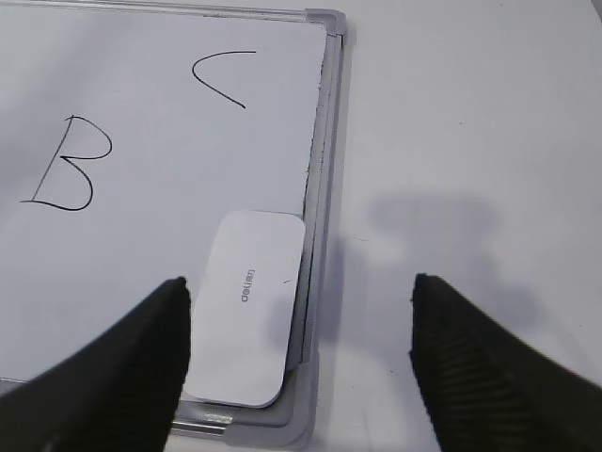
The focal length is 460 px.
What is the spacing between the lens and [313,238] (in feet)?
1.159

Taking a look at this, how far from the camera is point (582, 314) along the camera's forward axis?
324 mm

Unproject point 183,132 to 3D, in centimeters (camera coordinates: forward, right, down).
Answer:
(42.7, -11.0, -7.1)

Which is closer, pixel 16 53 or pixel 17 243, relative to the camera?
pixel 17 243

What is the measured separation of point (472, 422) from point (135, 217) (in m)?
0.331

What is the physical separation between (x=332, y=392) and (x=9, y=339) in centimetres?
21.7

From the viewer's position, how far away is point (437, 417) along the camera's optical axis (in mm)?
104

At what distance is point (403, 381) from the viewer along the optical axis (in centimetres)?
30.0

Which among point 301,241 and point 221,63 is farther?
point 221,63

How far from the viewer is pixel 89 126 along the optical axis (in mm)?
432

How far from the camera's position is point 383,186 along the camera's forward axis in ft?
1.288

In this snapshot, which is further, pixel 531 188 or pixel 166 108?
pixel 166 108

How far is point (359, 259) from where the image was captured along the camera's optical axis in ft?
1.155

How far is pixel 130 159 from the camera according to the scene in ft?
1.336

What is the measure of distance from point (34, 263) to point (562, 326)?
0.381m

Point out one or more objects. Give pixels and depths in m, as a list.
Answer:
- white eraser (246, 303): 0.285 m

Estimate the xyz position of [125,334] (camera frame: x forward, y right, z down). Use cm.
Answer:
(8.8, -3.4, 2.4)

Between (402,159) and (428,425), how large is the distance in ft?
0.709
